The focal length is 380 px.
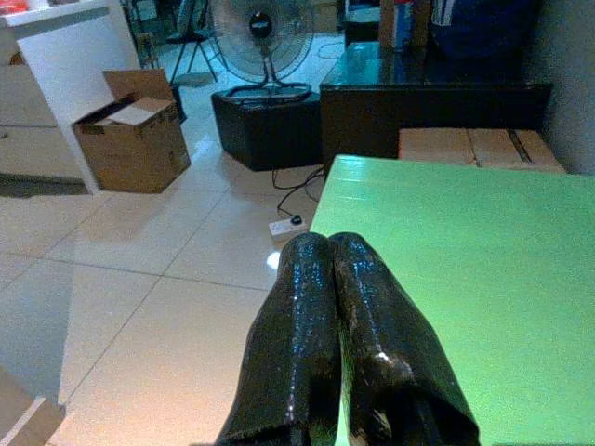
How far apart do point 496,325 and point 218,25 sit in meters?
1.490

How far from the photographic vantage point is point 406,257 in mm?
425

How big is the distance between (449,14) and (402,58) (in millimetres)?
154

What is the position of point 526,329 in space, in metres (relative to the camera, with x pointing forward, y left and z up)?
(0.342, -0.208, -0.098)

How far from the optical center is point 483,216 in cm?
47.9

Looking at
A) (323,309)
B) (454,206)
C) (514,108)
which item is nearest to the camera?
(323,309)

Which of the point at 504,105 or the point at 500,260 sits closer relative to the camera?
the point at 500,260

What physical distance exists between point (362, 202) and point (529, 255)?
0.675 ft

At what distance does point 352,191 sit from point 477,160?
1.292ft

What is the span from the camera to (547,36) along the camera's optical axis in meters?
0.866

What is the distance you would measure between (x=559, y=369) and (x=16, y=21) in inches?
67.42

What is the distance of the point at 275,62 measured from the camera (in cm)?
154.5

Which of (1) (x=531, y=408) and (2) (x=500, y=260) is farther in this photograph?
(2) (x=500, y=260)

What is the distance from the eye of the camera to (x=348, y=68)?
1048 mm

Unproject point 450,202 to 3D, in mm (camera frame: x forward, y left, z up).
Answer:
(507, -205, 26)

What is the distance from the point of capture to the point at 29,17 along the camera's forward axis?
131.2 centimetres

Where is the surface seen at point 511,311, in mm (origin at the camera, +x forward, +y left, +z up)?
(358, -203, -85)

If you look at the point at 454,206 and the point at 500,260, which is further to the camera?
the point at 454,206

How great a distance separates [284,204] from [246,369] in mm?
1385

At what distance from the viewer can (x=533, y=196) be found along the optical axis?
50.7cm

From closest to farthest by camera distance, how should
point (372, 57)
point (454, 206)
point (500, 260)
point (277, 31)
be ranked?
point (500, 260), point (454, 206), point (372, 57), point (277, 31)

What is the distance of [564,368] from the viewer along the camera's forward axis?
311 millimetres

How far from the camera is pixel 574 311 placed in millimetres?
354
